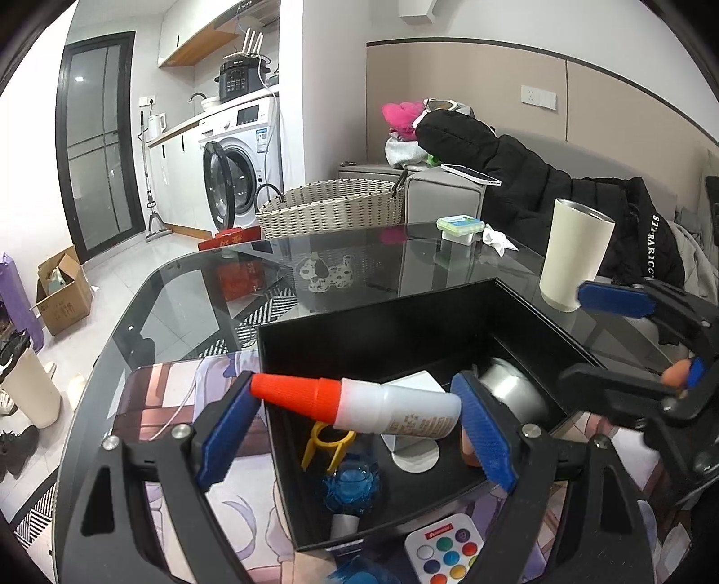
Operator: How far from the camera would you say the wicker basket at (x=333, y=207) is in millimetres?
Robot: around 781mm
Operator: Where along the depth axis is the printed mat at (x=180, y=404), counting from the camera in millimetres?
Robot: around 176mm
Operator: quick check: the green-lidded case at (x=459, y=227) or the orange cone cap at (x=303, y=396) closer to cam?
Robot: the orange cone cap
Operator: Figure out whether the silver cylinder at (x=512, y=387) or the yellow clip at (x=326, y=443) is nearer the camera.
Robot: the yellow clip
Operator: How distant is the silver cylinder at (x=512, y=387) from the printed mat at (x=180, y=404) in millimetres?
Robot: around 256mm
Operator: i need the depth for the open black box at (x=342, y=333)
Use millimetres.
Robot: around 166mm
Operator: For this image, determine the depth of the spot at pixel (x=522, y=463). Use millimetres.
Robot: around 58mm
